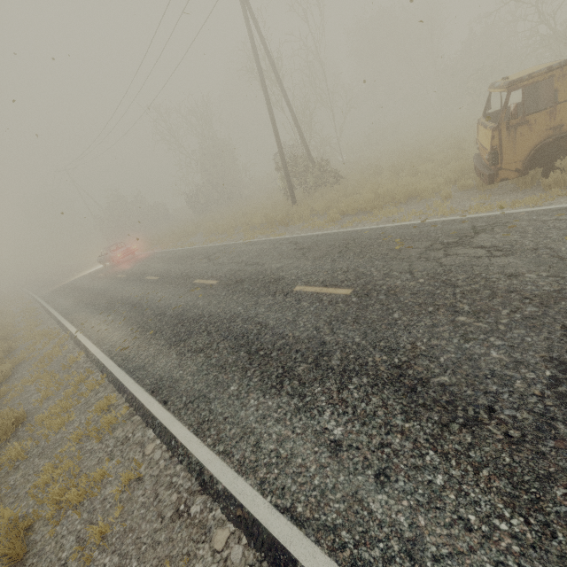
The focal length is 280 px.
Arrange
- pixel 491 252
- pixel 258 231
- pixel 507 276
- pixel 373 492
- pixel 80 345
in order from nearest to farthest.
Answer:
pixel 373 492 → pixel 507 276 → pixel 491 252 → pixel 80 345 → pixel 258 231

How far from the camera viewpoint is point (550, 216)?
541 cm

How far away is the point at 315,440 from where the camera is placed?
3205mm

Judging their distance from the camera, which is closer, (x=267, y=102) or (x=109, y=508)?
(x=109, y=508)

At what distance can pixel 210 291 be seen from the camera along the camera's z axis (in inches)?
338

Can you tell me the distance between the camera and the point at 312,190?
17156 millimetres

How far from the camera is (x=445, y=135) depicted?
17.7 meters

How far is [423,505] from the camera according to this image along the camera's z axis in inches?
92.7

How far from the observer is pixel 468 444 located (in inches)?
102

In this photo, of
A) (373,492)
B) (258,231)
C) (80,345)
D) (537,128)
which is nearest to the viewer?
(373,492)

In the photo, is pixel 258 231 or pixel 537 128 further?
pixel 258 231

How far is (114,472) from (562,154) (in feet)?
37.5

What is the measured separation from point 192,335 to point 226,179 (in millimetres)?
25907

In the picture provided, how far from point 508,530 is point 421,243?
5264 mm

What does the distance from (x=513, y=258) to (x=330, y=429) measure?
13.3ft

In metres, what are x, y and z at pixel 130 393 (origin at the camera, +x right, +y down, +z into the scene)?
(-3.03, 2.19, 5.63)

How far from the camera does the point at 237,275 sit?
8.99 m

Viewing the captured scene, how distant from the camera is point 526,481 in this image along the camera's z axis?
222cm

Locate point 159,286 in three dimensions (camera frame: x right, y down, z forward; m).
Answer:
(-4.95, 0.12, 11.35)

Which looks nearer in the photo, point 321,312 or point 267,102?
point 321,312

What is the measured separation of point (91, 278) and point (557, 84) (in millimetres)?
24650
